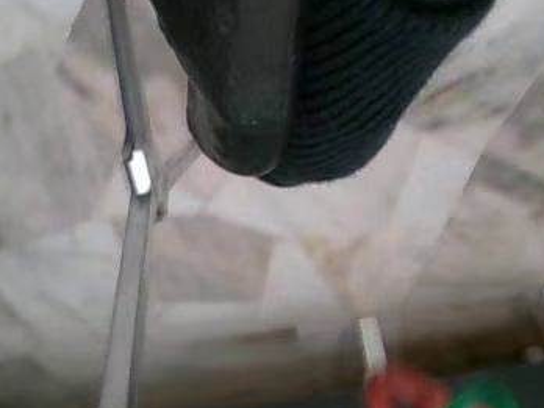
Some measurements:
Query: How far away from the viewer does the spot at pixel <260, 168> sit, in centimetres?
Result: 8.8 centimetres
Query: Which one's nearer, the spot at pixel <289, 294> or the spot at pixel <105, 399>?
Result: the spot at pixel <105, 399>
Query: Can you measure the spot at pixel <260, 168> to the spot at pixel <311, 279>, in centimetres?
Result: 112.0 centimetres
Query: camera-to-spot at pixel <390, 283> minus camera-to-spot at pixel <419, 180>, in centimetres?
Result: 18.6 centimetres
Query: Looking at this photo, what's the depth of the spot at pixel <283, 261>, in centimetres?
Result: 115.0 centimetres
